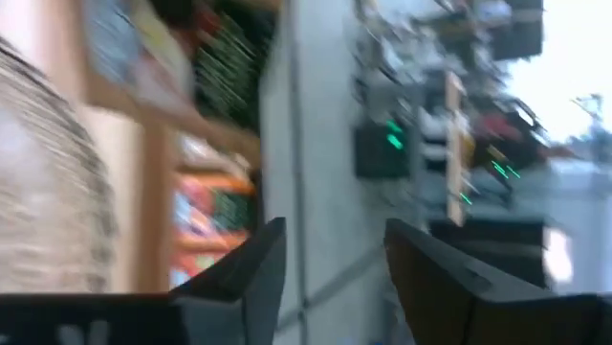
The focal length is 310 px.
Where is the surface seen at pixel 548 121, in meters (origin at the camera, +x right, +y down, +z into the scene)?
(2.188, -0.471, 2.798)

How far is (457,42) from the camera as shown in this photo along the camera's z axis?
2954mm

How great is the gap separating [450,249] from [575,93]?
3.55 m

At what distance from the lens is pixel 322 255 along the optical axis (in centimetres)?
228.0

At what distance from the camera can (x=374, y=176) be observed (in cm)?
269.4

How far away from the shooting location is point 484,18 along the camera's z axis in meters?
2.76

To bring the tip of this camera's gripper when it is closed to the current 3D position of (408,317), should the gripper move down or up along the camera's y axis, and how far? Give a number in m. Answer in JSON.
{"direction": "down", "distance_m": 0.022}

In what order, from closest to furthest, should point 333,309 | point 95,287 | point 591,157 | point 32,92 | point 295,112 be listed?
point 32,92 → point 95,287 → point 295,112 → point 333,309 → point 591,157

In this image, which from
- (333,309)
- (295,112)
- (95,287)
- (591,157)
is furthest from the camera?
(591,157)

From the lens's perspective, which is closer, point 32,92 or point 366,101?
point 32,92

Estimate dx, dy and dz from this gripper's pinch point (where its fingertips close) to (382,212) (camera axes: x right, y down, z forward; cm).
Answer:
(78.7, 39.6, 321.1)

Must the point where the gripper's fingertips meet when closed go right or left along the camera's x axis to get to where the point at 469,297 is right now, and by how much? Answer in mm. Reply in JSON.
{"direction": "right", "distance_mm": 21}

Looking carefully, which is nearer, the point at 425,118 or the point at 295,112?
the point at 295,112

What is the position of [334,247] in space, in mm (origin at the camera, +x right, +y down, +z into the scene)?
(211, 578, 2428)

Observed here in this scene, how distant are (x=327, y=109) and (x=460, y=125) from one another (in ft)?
3.88

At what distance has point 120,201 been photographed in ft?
0.96

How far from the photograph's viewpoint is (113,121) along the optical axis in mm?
289

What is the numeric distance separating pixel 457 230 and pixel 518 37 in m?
1.99

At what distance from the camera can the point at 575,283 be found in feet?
9.63

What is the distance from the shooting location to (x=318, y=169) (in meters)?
2.26

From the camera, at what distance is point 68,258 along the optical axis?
0.25m

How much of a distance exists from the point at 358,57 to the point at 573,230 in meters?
2.57

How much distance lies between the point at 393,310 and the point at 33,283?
3628 mm

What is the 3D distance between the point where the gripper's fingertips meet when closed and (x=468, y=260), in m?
0.04

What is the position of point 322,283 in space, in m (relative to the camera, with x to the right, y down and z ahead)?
(0.114, 0.799, 2.269)

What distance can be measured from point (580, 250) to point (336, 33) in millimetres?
2998
